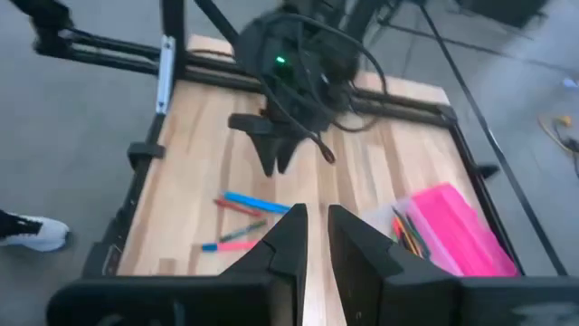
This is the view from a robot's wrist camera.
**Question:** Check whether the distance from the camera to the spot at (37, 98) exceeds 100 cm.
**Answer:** yes

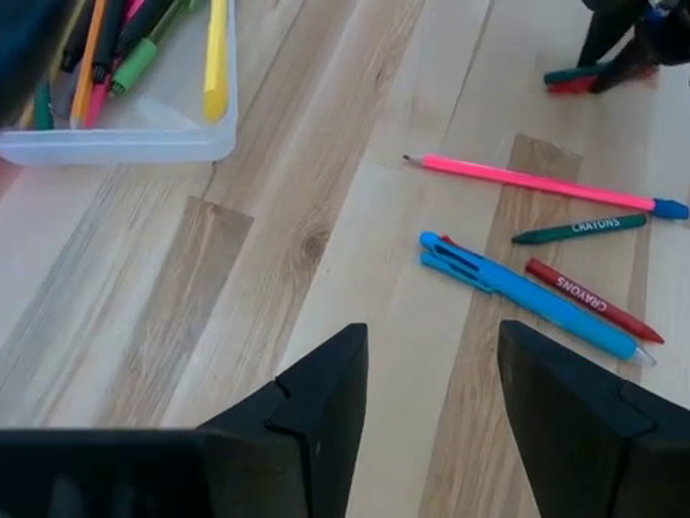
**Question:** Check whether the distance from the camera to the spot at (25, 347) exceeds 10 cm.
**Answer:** yes

